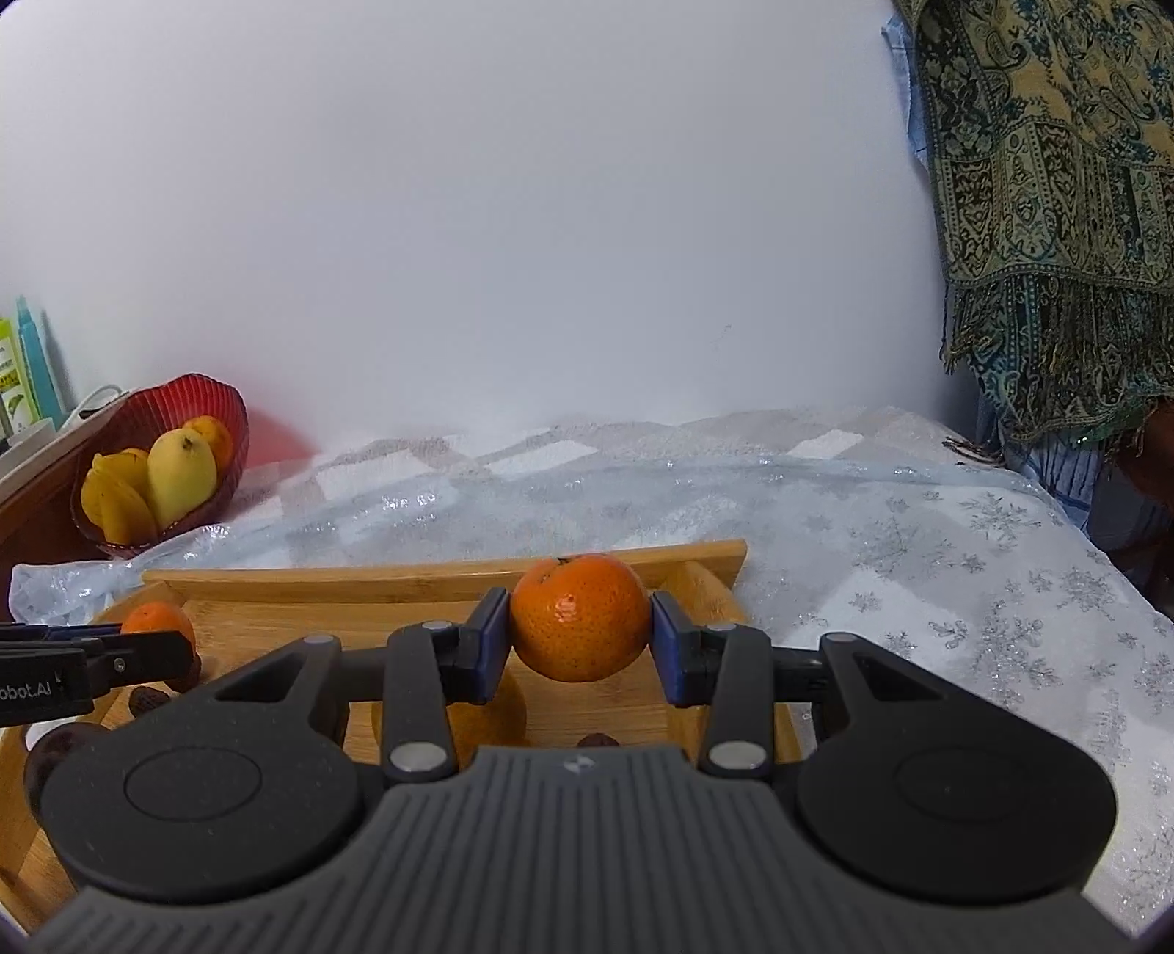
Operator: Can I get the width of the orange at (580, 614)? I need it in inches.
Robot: ~1.2 in
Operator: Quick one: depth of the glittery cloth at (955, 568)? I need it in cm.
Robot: ~24.4 cm
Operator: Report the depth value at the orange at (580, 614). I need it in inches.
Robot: ~4.6 in
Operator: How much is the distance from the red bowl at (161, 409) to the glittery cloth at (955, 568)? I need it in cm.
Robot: ~73.2 cm
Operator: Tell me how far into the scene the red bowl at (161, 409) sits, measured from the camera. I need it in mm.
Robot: ~483 mm
